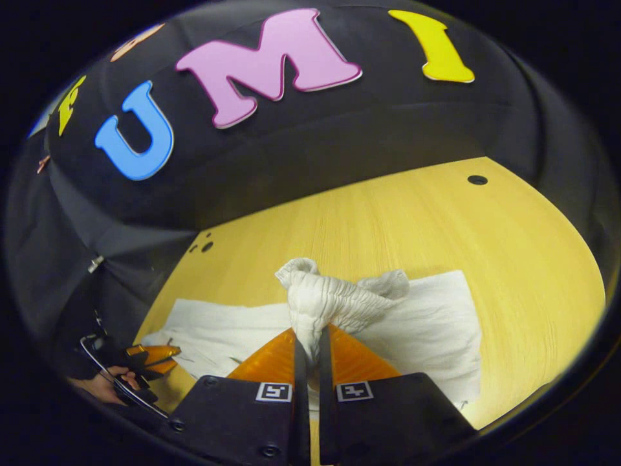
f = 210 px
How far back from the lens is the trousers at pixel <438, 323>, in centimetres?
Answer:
17.0 centimetres.
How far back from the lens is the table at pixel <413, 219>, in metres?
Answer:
0.379 metres.
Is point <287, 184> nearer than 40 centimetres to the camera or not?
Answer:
Nope.
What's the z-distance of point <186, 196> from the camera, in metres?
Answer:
0.593 metres.
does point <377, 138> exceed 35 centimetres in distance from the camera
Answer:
Yep.
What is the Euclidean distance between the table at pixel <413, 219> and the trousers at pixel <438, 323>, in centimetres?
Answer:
26.0 centimetres.
